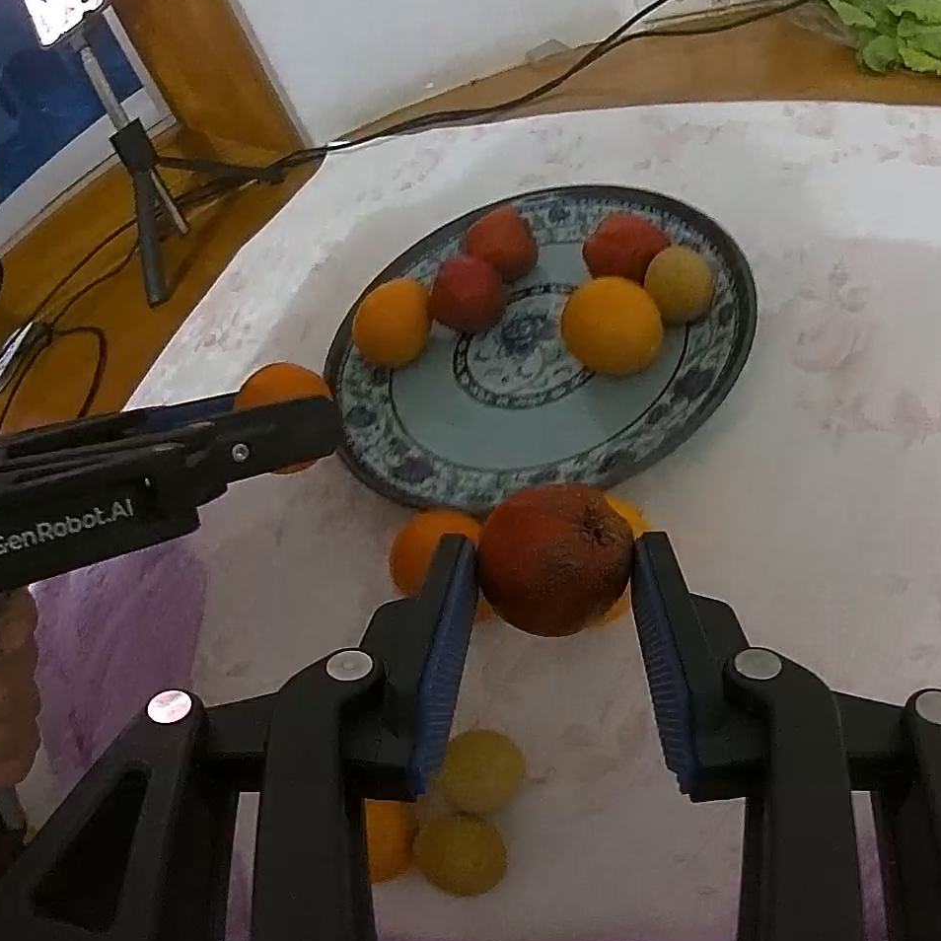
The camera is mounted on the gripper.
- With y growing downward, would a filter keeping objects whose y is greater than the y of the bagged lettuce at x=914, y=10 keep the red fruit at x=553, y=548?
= yes
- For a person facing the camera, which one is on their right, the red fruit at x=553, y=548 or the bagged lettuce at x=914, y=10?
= the red fruit
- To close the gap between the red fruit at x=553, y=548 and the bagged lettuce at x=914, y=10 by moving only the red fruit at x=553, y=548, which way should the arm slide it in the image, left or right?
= right
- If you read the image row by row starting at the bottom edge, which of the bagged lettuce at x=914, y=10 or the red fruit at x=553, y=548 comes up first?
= the red fruit
